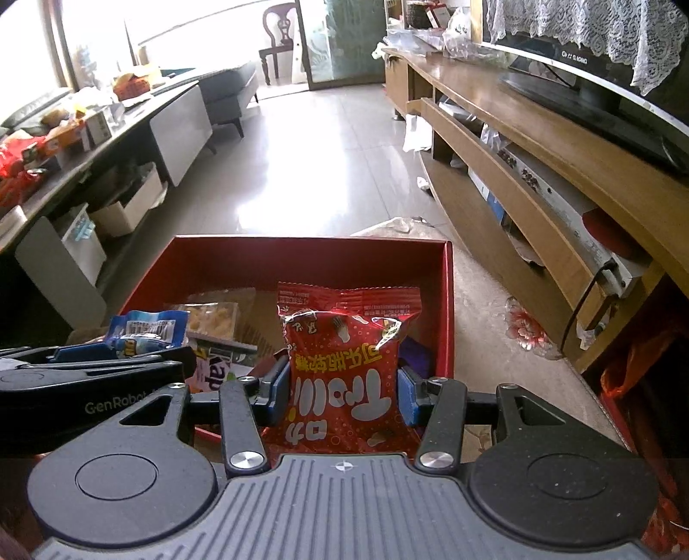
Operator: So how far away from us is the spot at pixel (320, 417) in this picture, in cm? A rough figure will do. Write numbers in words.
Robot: eleven centimetres
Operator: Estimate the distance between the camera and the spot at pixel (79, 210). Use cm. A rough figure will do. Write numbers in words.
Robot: fifty-six centimetres
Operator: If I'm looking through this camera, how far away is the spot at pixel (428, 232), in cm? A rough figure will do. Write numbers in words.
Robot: thirty-five centimetres
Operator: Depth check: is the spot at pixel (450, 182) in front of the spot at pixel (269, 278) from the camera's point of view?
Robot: no
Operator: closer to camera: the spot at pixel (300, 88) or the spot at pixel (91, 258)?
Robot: the spot at pixel (91, 258)
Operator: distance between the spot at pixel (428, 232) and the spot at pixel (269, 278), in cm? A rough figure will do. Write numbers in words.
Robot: eighteen centimetres
